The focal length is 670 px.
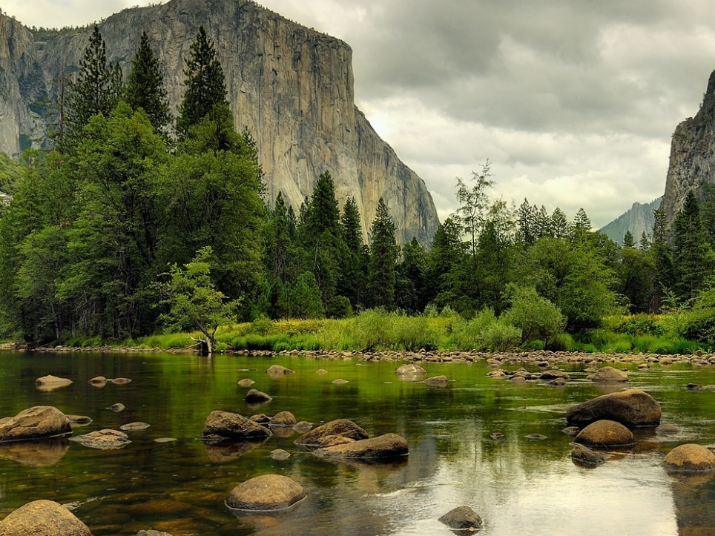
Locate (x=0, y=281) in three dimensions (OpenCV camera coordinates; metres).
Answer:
(-33.21, 1.45, 69.26)

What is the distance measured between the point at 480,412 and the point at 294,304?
176 feet

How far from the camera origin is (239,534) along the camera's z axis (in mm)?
6893

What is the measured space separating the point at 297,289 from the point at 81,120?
25595 millimetres

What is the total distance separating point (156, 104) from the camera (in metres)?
69.8

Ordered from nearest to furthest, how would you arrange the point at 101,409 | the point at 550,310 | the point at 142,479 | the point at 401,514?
the point at 401,514 < the point at 142,479 < the point at 101,409 < the point at 550,310

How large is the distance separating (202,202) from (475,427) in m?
45.7

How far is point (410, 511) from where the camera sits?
25.0 feet

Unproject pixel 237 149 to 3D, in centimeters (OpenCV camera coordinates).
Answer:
(-1080, -1095, 6537)

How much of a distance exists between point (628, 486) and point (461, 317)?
1566 inches

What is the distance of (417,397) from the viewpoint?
63.2ft

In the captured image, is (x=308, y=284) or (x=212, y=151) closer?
(x=212, y=151)

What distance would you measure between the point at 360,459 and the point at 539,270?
35615 millimetres

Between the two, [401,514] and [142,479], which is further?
[142,479]

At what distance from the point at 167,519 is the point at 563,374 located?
19.7 metres

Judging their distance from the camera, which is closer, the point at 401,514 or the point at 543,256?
the point at 401,514

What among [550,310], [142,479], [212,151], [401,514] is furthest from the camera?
[212,151]

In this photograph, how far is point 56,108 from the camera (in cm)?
7480

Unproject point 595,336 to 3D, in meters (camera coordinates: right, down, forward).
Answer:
(16.08, 4.67, 43.23)

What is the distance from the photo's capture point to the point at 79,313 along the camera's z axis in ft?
199

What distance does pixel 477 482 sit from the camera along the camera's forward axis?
29.2 feet

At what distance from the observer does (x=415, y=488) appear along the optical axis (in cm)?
872

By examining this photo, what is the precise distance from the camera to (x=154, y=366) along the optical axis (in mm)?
33621
